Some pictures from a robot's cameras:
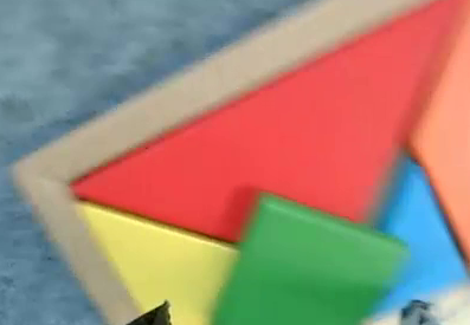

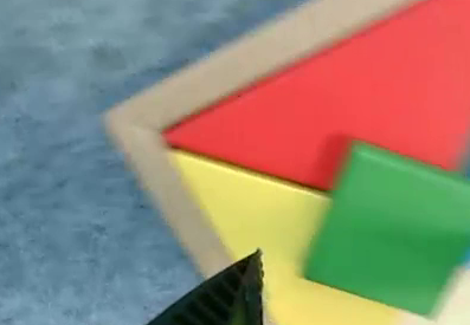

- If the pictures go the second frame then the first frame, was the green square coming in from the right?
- yes
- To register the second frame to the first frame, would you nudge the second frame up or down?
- down
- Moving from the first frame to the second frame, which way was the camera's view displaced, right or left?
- left
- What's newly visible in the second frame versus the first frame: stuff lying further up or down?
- down
